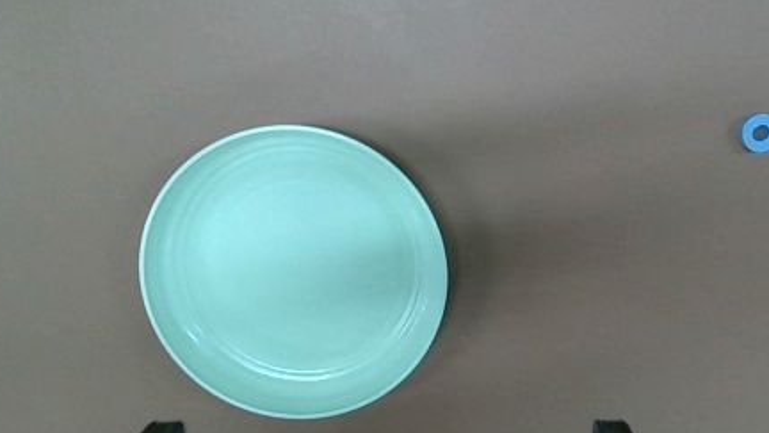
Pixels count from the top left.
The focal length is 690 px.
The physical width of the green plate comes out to 20 cm.
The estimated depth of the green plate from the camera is 47 cm.
